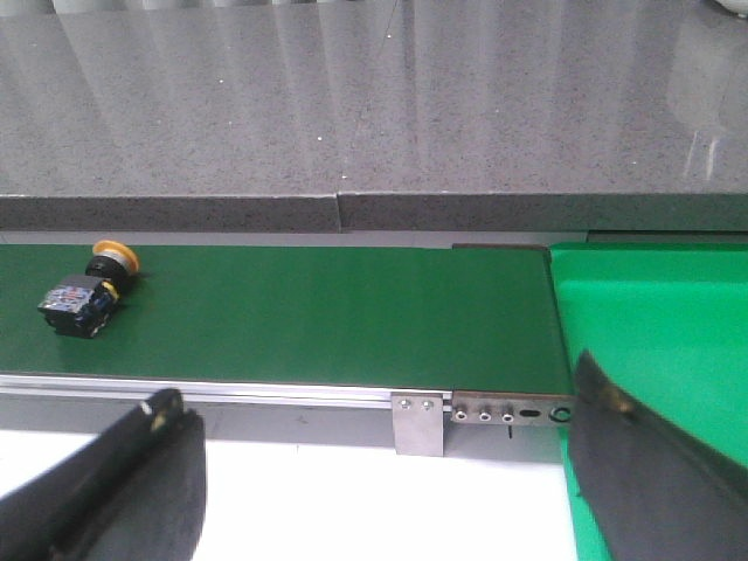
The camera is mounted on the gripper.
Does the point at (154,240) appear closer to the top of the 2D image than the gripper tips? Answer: yes
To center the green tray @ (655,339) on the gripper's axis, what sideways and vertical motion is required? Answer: right 23cm, down 15cm
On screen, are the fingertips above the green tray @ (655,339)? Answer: no
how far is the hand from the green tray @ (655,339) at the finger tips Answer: roughly 43cm
